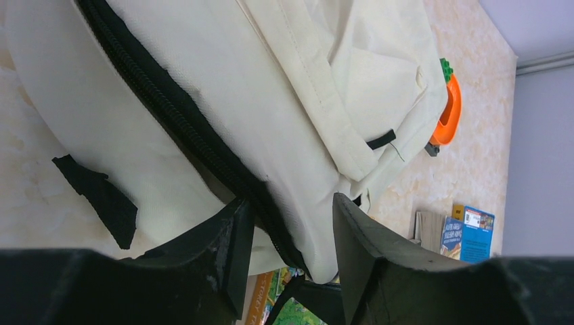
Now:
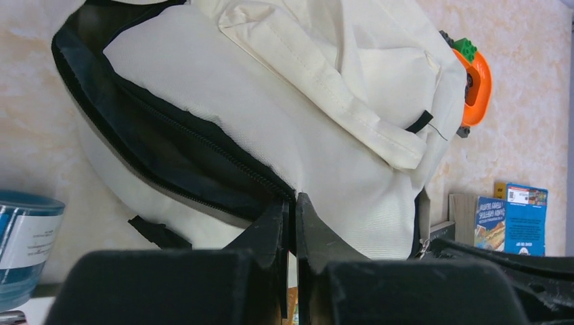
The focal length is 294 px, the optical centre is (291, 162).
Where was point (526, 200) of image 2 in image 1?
[478, 224]
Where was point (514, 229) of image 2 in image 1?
[467, 251]
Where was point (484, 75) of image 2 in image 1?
[456, 98]
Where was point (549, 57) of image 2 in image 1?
[500, 94]
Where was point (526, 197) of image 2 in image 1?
[478, 220]
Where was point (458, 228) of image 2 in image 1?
[424, 247]
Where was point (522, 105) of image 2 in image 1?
[478, 133]
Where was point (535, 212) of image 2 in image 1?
[483, 235]
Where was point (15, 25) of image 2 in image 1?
out of view
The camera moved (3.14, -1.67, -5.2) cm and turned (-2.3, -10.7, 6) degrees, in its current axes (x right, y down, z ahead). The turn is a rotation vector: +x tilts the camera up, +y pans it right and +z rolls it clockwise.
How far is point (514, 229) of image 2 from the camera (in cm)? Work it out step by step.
In image 1: (467, 251)
Lens distortion: small
With the camera's turn undone = (467, 251) rotated by (2.3, 10.7, -6) degrees = (559, 226)
Disparity in x = 559 - 514 = 45 px
Pixels from centre = 559 - 291 = 268 px
Depth = (focal length * move right - pixels from centre * move ahead) / disparity = (294 * 3.14 - 268 * (-5.2)) / 45 = (923.16 - (-1393.6)) / 45 = 2316.76 / 45 = 51.5 cm
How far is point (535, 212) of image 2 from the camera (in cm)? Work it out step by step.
In image 1: (483, 235)
Lens distortion: small
With the camera's turn undone = (483, 235) rotated by (2.3, 10.7, -6) degrees = (579, 207)
Disparity in x = 579 - 535 = 44 px
Pixels from centre = 579 - 291 = 288 px
Depth = (focal length * move right - pixels from centre * move ahead) / disparity = (294 * 3.14 - 288 * (-5.2)) / 44 = (923.16 - (-1497.6)) / 44 = 2420.76 / 44 = 55.0 cm
